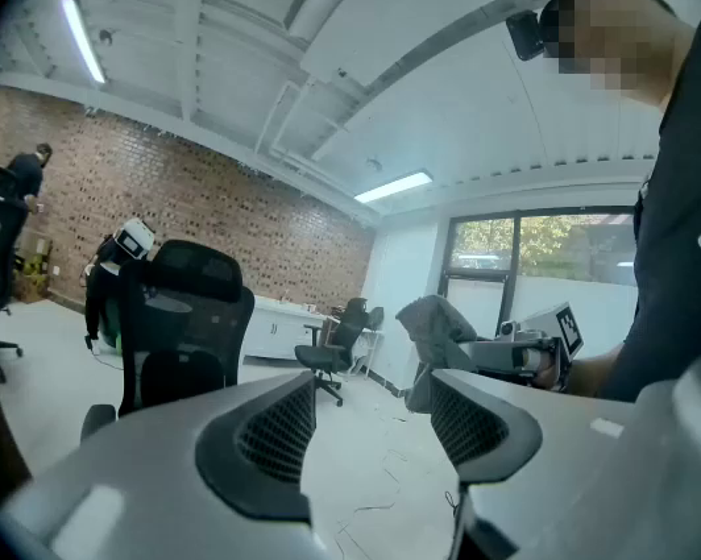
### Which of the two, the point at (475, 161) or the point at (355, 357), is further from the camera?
the point at (355, 357)

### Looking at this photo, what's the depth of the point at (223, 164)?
~2.24 metres

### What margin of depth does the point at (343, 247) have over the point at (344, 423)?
~1.71 metres

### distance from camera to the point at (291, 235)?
~2.87 metres

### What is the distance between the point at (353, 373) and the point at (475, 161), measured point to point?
~3.30 metres

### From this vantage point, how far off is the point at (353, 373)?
~2.88 metres

